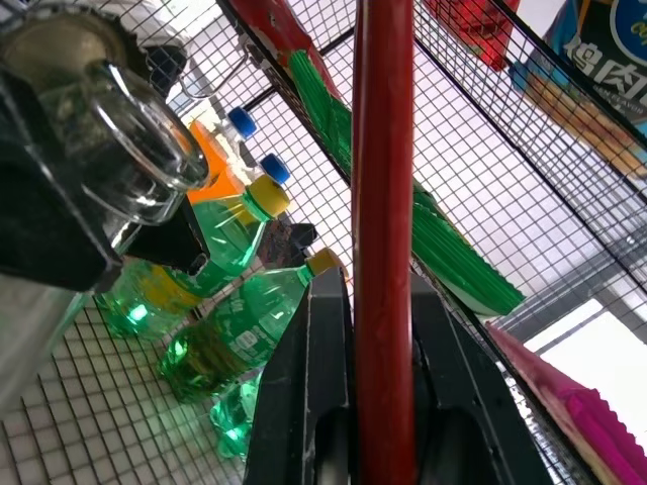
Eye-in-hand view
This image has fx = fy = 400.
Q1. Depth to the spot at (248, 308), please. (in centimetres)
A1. Around 28 centimetres.

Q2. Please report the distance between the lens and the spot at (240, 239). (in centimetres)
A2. Somewhere near 27 centimetres.

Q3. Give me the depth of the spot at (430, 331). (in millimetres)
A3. It's 71 millimetres away.

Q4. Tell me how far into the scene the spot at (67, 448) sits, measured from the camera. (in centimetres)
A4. Roughly 20 centimetres from the viewpoint.

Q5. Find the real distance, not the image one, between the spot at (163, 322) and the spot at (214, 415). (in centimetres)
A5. 8 centimetres or so.

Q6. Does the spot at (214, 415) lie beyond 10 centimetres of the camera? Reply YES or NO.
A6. YES.

